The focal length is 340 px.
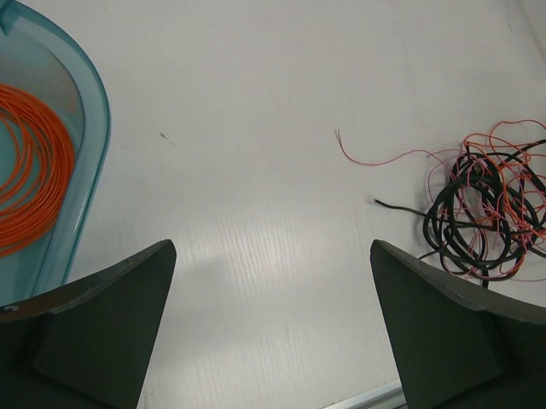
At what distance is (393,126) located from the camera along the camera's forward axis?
15.27 inches

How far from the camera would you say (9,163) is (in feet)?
0.832

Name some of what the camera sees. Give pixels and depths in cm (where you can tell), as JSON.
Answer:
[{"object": "wound orange coil", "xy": [26, 170], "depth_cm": 25.6}, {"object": "cables", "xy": [487, 213]}]

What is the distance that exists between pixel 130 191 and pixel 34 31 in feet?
0.414

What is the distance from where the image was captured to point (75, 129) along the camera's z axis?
0.268 metres

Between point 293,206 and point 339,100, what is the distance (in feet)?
0.437

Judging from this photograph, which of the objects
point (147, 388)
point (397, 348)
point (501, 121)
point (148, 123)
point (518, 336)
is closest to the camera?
point (518, 336)

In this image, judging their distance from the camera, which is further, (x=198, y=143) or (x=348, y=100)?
(x=348, y=100)

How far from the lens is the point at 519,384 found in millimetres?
62

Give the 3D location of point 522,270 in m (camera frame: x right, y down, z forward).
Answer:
(0.317, 0.078, 0.424)

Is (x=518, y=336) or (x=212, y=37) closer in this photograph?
(x=518, y=336)

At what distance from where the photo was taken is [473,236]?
400mm

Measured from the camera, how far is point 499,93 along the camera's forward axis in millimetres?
458

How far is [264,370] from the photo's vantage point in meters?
0.300

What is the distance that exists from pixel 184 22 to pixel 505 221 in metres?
0.416

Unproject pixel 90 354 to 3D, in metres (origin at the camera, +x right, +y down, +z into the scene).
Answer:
(-0.046, 0.036, 0.083)

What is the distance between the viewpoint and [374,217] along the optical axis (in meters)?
0.360

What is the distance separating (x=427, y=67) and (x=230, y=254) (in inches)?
13.44
